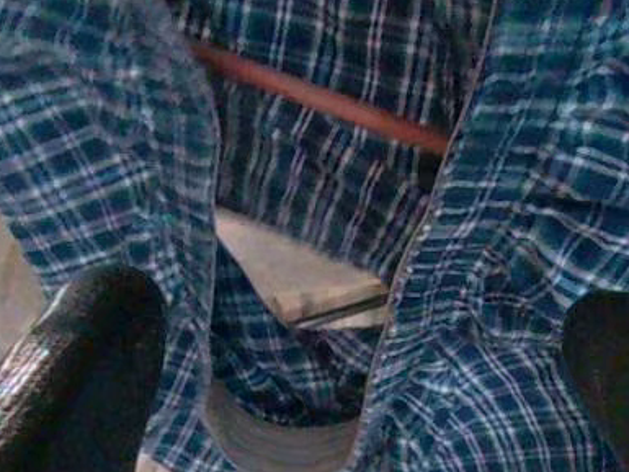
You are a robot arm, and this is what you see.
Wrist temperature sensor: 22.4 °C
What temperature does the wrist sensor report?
The wrist sensor reports 22.4 °C.
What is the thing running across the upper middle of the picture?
It is a thin reddish-orange strip or rod.
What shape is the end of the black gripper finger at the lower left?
The end of that finger is rounded.
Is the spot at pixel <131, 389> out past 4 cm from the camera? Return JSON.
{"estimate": true}
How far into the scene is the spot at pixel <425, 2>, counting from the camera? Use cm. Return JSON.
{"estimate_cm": 18.6}
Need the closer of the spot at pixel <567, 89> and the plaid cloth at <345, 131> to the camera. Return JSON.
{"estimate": "spot at pixel <567, 89>"}
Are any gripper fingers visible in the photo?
Yes, at the lower edges.
